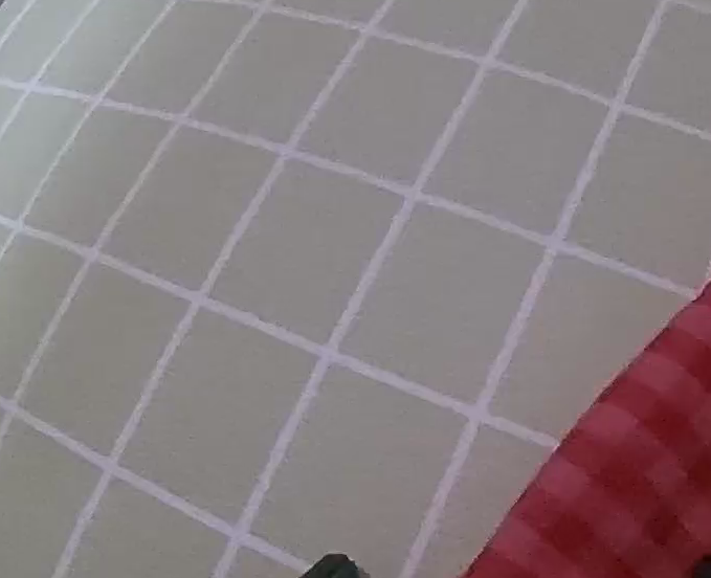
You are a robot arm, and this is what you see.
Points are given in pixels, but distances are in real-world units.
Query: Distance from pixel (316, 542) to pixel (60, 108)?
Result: About 18.5 centimetres.
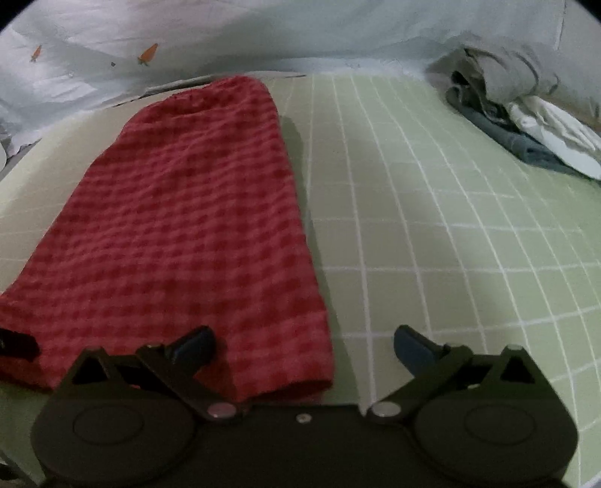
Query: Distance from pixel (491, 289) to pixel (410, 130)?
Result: About 24.6 centimetres.
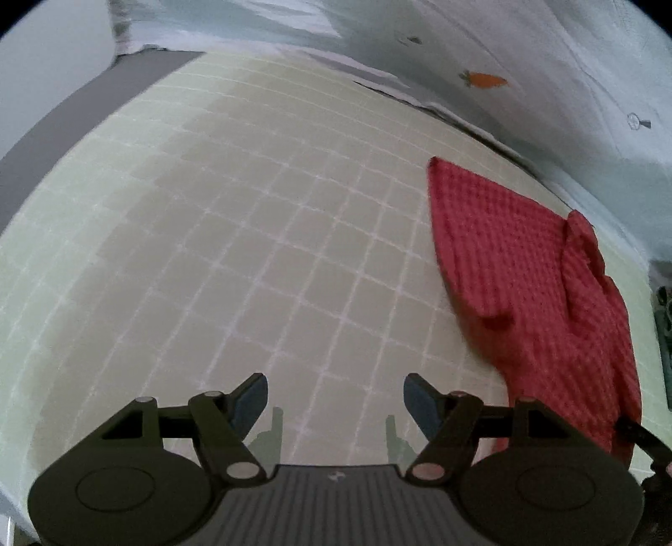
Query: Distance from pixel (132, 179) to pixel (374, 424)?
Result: About 33.8 centimetres.
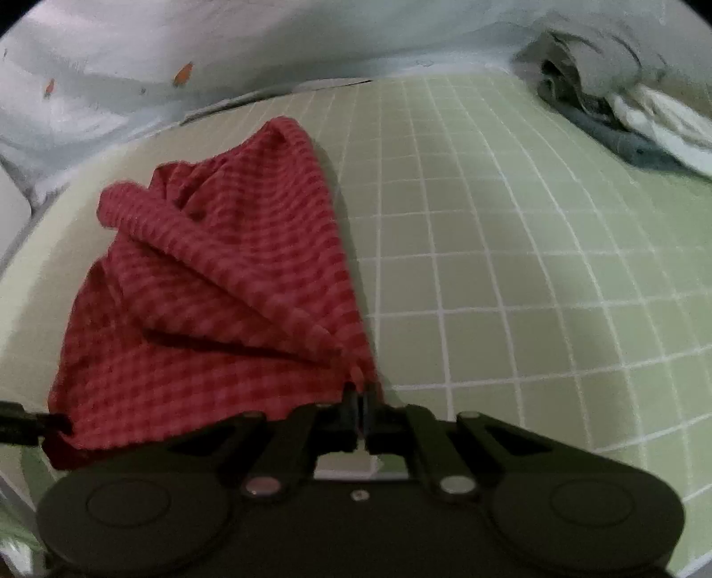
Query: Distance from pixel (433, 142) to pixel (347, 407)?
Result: About 31.5 centimetres.
